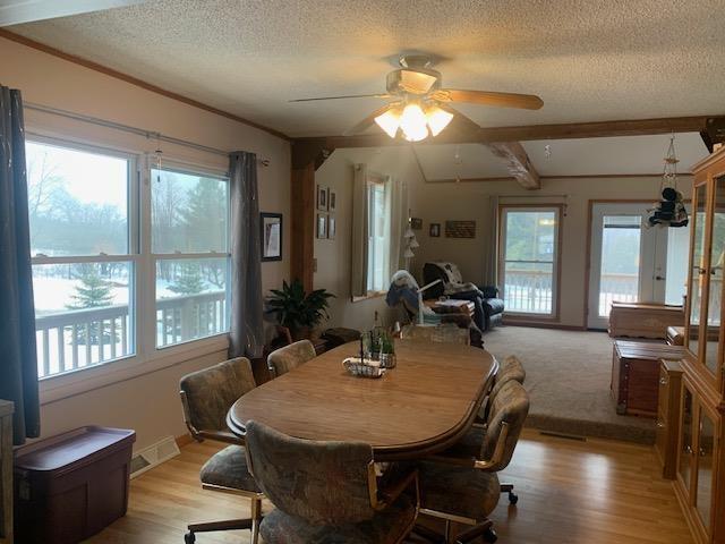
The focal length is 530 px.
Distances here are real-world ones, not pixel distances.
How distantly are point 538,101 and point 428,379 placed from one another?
138 cm

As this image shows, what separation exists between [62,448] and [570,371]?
15.1ft

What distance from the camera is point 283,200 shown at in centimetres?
481

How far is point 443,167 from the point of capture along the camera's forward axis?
8.24 metres

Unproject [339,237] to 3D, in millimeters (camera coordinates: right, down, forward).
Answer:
(-254, -378, 5828)

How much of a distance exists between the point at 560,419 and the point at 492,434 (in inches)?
86.2

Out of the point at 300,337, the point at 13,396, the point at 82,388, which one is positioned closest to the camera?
the point at 13,396

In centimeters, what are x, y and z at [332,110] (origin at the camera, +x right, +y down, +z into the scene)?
(-21, -115, 381)

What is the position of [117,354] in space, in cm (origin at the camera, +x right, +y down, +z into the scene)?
(-146, 49, 317)

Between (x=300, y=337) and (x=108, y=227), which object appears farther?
(x=300, y=337)

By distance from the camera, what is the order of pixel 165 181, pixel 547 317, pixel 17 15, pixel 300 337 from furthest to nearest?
pixel 547 317, pixel 300 337, pixel 165 181, pixel 17 15

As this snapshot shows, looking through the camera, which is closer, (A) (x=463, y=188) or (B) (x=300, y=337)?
(B) (x=300, y=337)

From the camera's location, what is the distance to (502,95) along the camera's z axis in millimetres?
2443

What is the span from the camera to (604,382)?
502 cm

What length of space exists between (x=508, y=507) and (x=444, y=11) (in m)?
2.44

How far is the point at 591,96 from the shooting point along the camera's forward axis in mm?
3340

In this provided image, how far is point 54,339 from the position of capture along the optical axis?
2.80 m

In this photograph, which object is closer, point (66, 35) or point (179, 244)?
point (66, 35)

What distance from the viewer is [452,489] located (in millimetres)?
2090

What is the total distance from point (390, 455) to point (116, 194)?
233cm

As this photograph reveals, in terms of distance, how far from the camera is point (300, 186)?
4.89m

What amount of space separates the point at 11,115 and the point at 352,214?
402 cm

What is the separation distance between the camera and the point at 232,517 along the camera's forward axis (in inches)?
106
